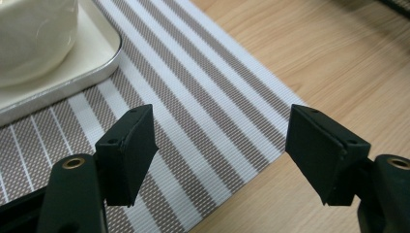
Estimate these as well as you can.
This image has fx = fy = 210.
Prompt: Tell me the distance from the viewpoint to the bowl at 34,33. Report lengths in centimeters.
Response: Around 11.9 centimeters

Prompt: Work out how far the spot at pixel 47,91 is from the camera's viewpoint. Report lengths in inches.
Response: Around 5.5 inches

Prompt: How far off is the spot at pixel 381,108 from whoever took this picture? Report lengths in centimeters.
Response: Around 17.3 centimeters

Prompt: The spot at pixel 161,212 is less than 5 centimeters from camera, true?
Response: No

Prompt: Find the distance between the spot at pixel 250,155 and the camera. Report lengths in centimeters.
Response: Around 14.3 centimeters

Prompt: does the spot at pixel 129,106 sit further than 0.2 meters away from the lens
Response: No

